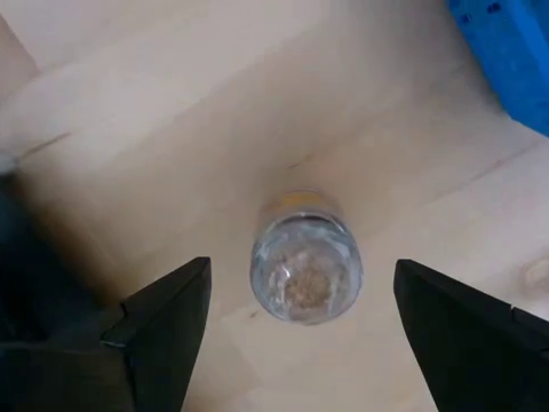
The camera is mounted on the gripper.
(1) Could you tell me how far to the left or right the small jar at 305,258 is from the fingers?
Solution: The left/right displacement of the small jar at 305,258 relative to the tool tip is 0.1 inches to the right.
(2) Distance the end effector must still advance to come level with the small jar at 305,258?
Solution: Projected onto the approach axis, the distance from the fingertips to the small jar at 305,258 comes to 0.4 inches.
